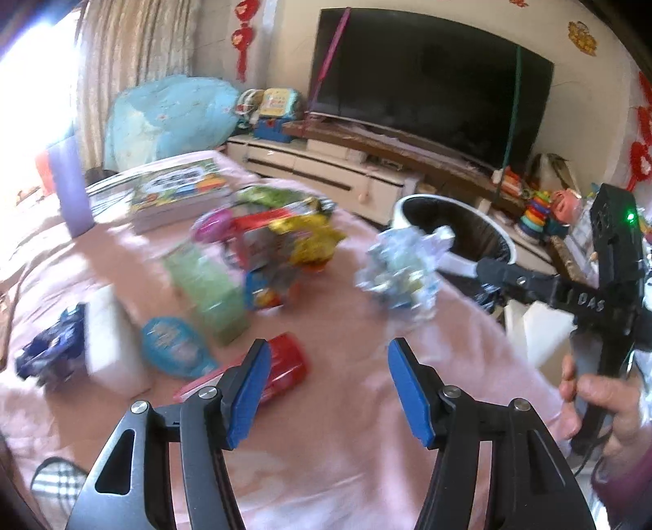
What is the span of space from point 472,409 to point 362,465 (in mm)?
96

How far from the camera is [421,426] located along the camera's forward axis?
68mm

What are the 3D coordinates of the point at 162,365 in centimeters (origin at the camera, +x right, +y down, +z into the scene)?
(-12.0, 6.2, 14.6)

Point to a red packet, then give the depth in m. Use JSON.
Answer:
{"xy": [285, 367], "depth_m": 0.156}

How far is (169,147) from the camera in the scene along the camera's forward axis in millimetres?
1020

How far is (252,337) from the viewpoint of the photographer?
181 millimetres

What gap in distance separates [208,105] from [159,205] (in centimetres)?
134.8

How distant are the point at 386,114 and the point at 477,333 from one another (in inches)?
46.37

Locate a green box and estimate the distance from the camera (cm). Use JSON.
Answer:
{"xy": [208, 294], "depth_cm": 15.5}

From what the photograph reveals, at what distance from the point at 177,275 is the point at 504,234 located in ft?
1.47

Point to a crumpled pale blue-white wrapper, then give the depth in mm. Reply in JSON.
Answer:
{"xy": [401, 265], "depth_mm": 196}

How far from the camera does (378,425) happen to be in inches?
5.63

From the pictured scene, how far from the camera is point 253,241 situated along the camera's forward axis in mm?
191

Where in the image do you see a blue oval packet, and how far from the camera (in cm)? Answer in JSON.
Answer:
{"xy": [175, 347], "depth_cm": 15.6}

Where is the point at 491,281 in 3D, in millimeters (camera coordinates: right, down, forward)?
(121, 1, 160)

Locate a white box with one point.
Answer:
(110,338)

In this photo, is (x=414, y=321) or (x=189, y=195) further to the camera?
(x=189, y=195)

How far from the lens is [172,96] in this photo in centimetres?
102.3

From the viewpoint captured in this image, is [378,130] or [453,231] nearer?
[453,231]

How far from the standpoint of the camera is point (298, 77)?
113.6 cm

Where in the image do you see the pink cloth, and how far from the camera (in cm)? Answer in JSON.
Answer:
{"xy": [346, 449], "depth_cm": 13.0}

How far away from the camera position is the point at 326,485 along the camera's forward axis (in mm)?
111

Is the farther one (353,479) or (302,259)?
(302,259)
